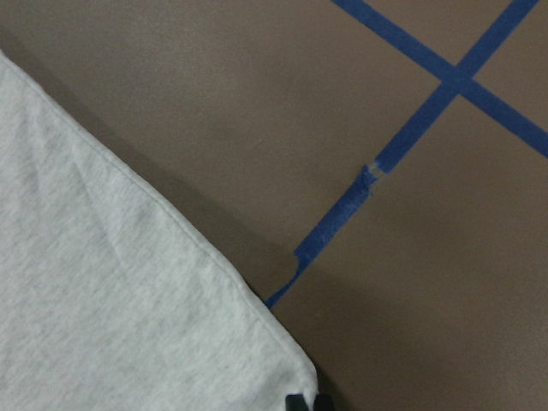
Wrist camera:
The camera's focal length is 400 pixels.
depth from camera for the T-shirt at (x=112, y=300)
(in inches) About 7.9in.
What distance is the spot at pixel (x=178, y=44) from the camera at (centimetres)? Looks like 22.2cm.
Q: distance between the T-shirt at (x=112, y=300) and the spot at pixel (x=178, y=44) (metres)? Close to 0.142m.
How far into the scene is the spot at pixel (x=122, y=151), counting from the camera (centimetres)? Estimated at 21.6cm.
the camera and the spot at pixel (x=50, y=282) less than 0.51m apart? yes
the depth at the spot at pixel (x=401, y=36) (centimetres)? I'd estimate 20.5cm.
